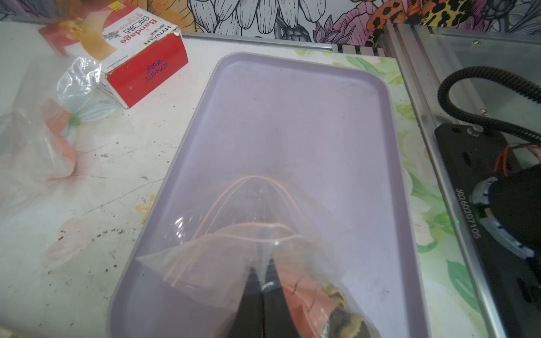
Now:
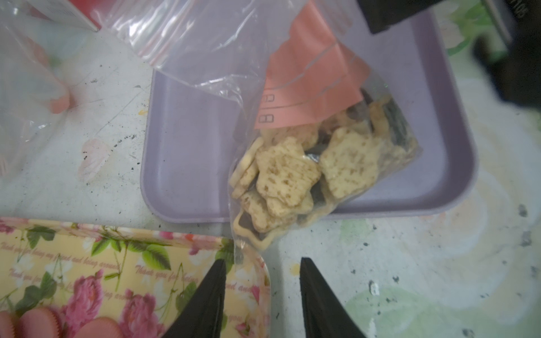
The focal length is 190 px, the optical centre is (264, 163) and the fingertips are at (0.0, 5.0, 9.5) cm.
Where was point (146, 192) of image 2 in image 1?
[112, 316]
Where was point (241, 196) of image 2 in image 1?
out of view
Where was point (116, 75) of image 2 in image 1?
[128, 157]
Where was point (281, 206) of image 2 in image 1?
out of view
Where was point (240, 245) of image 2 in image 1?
out of view
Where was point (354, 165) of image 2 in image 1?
out of view
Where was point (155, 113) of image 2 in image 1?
[155, 217]
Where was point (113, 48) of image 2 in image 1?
[136, 130]
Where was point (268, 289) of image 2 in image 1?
out of view
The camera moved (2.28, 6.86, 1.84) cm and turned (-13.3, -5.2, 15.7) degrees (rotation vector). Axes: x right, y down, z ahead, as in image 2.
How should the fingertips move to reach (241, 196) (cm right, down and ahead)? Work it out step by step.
Same point in image 1: out of view, so can't triangulate
Estimated depth ≈ 11.1 cm
Right of the camera = (x − centre x) × depth / focal length = (241 − 264) × 11.1 / 190 = -1.3 cm
Down from the camera = (y − centre y) × depth / focal length = (196 − 163) × 11.1 / 190 = 1.9 cm
From the fingertips = (right, down, depth) − fingertips = (-1.3, 1.9, 11.1) − (0.0, 5.0, 9.5) = (-1.3, -3.1, 1.6) cm
Between the fingers? no
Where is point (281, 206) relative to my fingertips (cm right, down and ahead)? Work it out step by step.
Same point in image 1: out of view, so can't triangulate
Estimated depth ≈ 9.8 cm
Right of the camera = (x − centre x) × depth / focal length = (281 − 264) × 9.8 / 190 = 0.9 cm
Down from the camera = (y − centre y) × depth / focal length = (206 − 163) × 9.8 / 190 = 2.2 cm
From the fingertips = (right, down, depth) − fingertips = (0.9, 2.2, 9.8) − (0.0, 5.0, 9.5) = (0.9, -2.8, 0.3) cm
Between the fingers? no
